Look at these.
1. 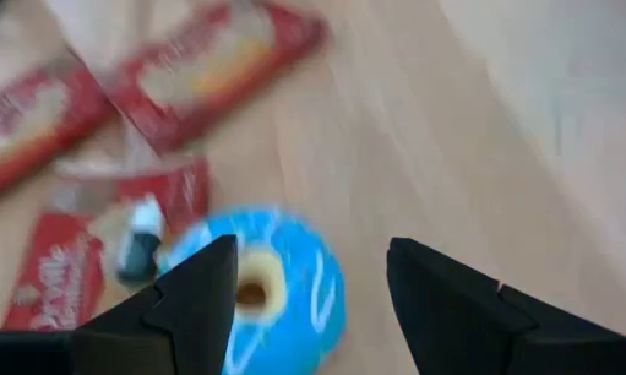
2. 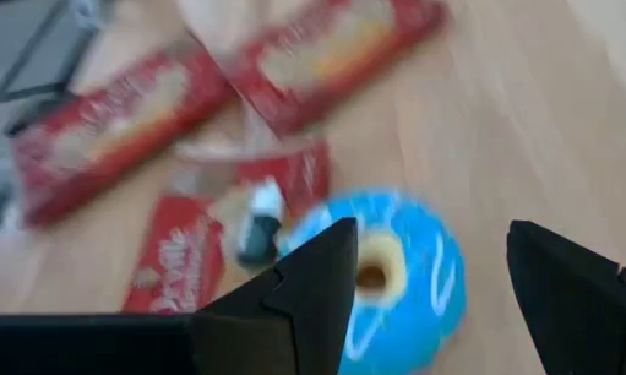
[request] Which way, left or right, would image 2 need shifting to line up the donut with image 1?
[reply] left
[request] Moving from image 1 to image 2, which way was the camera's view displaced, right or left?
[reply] left
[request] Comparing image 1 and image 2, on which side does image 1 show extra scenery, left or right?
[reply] right
